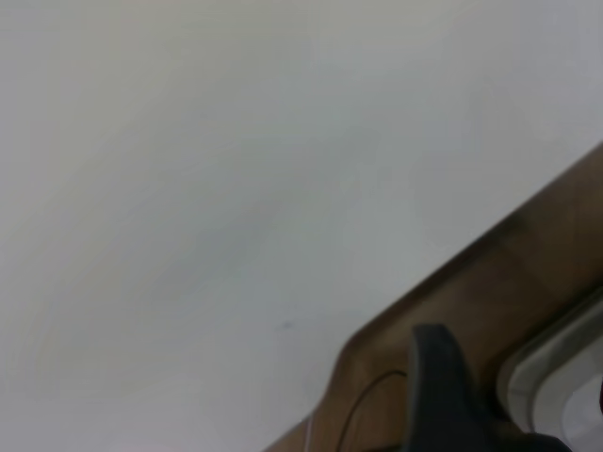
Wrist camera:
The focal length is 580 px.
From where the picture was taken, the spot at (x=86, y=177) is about 45.1 cm away.
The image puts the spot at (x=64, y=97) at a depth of 46.5 cm.
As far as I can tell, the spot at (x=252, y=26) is 44.8 cm from the camera.
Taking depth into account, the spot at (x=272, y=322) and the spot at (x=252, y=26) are 22.7 cm apart.
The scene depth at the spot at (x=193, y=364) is 40.4 cm.
